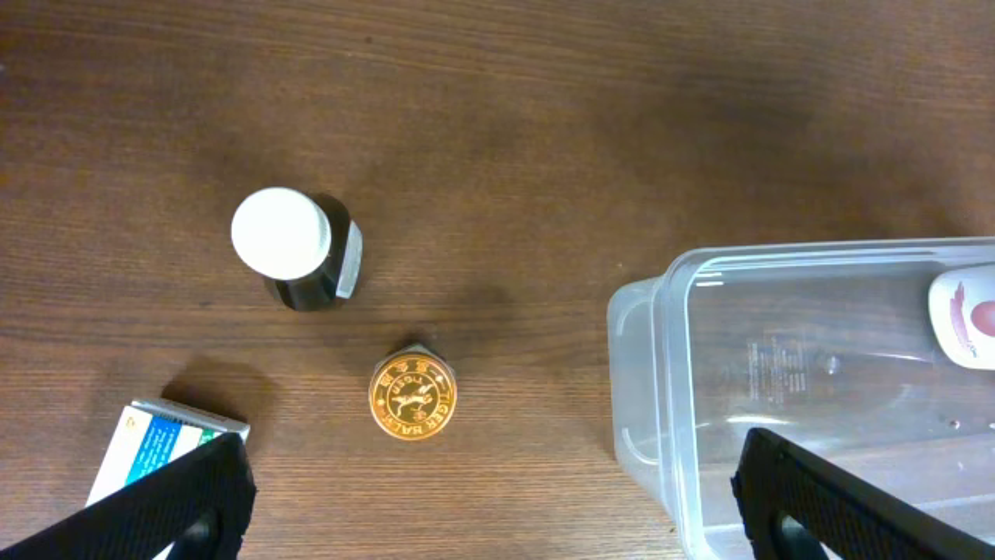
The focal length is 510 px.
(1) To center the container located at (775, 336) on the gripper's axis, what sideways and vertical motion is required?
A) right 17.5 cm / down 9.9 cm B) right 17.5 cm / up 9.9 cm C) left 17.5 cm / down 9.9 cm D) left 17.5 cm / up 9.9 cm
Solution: A
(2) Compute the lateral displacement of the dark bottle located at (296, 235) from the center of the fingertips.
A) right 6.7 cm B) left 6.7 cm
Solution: B
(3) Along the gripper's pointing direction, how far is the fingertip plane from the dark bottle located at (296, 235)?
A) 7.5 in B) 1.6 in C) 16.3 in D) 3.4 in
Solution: D
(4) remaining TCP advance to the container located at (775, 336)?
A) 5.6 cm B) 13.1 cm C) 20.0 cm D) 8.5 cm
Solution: C
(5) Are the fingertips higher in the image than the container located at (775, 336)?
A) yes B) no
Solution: B
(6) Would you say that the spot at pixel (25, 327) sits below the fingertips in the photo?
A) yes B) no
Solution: B
